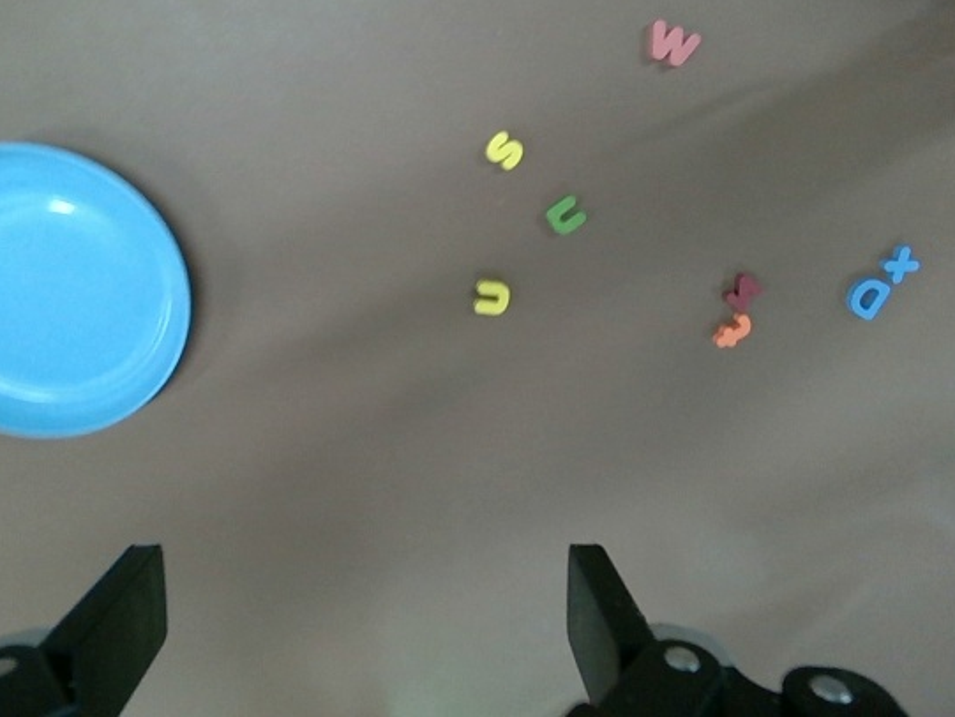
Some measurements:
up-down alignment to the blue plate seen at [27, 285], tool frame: up: 4.7cm
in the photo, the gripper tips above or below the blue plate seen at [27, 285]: below
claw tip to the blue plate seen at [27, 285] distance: 39.2cm
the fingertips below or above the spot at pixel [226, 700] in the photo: above
